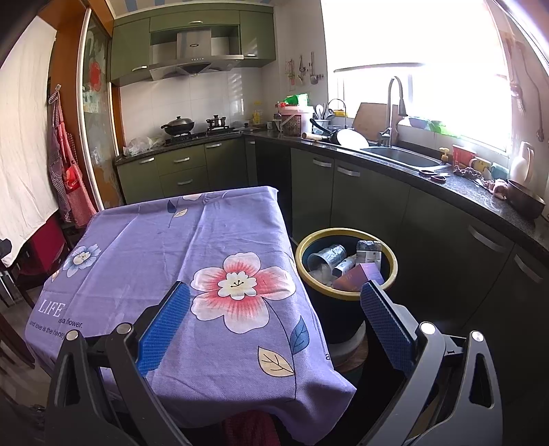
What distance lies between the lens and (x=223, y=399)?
168 millimetres

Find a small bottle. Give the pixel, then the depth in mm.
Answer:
[369,250], 445 mm

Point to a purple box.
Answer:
(360,276)

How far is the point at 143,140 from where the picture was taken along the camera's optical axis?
1780 millimetres

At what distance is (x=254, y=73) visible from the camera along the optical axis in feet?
6.916

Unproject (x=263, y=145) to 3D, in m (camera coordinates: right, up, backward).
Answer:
(-0.075, 0.640, -1.595)

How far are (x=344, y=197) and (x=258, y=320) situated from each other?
77.9 centimetres

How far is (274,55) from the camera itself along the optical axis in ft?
5.795

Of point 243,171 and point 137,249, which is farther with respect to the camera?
point 243,171

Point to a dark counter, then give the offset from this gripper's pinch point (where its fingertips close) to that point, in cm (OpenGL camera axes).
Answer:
[446,185], offset (52.6, 16.0, -34.1)

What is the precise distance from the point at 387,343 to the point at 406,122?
1.367 metres

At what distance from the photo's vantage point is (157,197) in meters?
1.819

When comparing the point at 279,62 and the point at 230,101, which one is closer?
the point at 279,62

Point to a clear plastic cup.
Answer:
(326,257)

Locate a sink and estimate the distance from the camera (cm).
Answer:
[401,156], 95.8 cm

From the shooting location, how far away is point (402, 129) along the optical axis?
39.57 inches

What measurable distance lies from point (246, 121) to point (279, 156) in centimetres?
115.6

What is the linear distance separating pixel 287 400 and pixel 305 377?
34 mm

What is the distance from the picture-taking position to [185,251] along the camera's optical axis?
41.1 cm

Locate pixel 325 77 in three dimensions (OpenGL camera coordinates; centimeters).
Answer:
(45.0, 127.1, -142.7)

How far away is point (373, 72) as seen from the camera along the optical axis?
43.35 inches

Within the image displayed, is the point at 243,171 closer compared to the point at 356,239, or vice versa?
the point at 356,239
